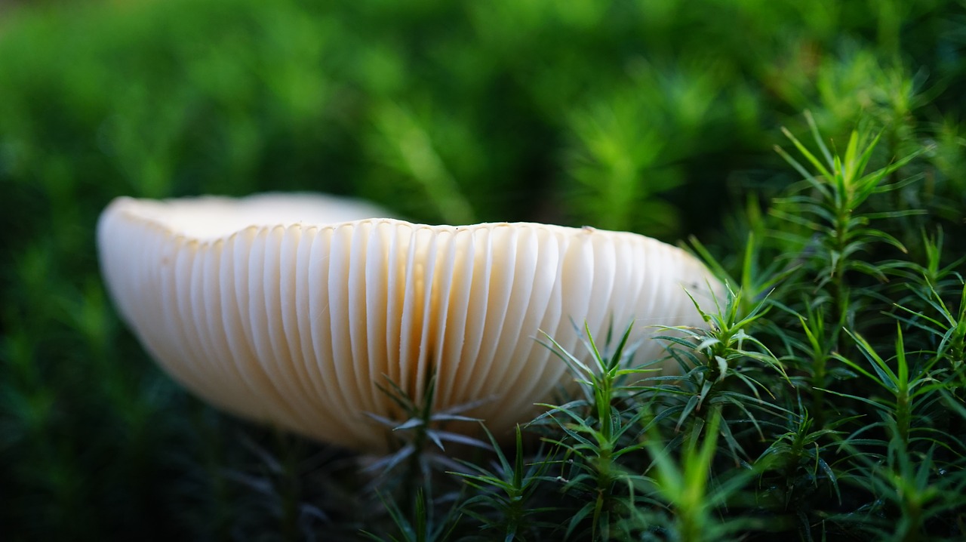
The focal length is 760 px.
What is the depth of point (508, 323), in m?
0.09
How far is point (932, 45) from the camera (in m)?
0.13
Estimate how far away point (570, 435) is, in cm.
8.0
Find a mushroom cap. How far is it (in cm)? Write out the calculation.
Position in the image: (378, 306)
Opposite edges: (112, 296), (696, 315)
Apparent size = √((696 - 112)² + (315 - 296)²) = 584 px
Physical size ≈ 7.0 cm
Depth = focal length · physical size / apparent size = 760 · 7.0 / 584 = 9.1 cm
